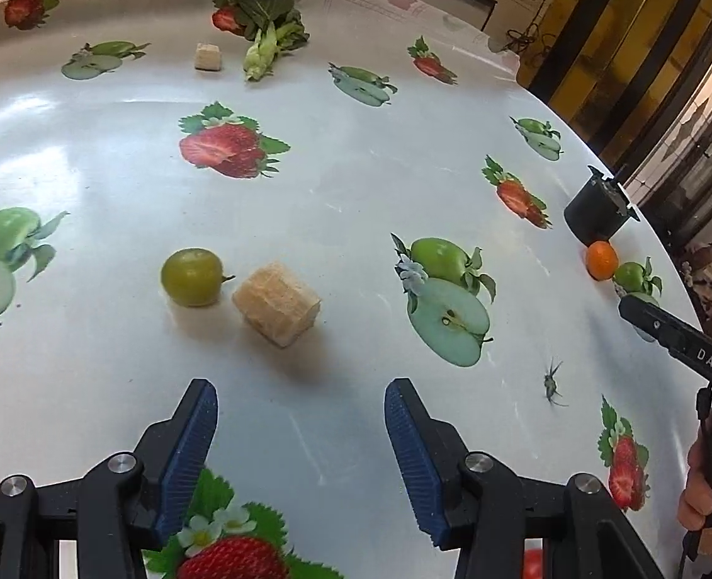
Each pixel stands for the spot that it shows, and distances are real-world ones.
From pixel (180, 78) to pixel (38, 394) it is 275 millimeters.
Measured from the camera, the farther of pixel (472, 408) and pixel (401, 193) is pixel (401, 193).
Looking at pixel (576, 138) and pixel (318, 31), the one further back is pixel (576, 138).
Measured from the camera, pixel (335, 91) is 331 millimeters away.
